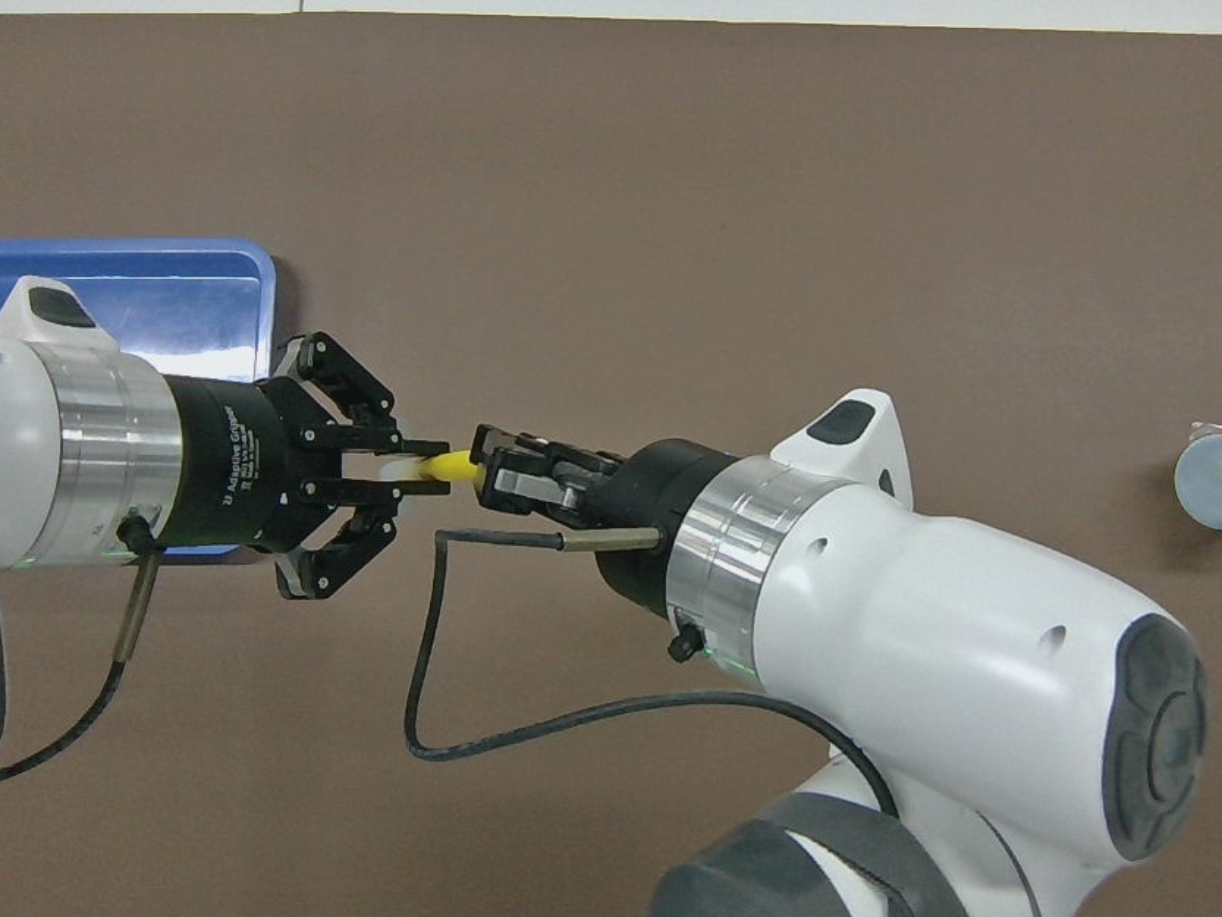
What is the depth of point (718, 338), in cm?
89.3
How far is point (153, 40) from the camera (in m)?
0.927
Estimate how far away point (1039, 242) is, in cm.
91.2
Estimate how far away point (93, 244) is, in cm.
86.8
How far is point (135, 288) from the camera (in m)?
0.888
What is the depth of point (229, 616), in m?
0.844
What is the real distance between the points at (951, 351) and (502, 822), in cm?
55.3
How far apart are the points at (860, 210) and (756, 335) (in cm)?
15.2
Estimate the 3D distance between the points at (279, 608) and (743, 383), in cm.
43.8
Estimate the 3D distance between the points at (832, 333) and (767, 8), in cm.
31.4
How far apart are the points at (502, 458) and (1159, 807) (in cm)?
27.9
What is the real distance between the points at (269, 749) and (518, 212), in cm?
50.1
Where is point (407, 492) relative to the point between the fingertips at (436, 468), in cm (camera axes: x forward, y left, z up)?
-3.6, 0.6, -1.1
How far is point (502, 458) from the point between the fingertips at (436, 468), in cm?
16.8
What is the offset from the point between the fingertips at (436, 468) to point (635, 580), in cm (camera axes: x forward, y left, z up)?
-17.3, -13.1, -3.6
